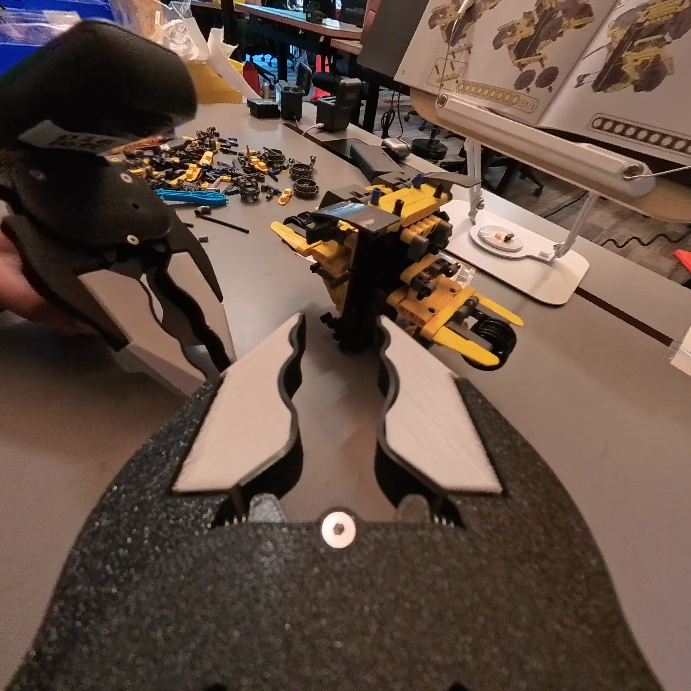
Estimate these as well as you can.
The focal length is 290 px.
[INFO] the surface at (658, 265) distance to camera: 2.09 meters
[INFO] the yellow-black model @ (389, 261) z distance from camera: 0.18 meters
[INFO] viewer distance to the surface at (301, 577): 0.05 meters
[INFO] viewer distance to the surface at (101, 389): 0.20 meters
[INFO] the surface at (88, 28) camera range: 0.10 meters
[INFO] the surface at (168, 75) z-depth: 0.12 meters
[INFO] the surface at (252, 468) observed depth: 0.07 meters
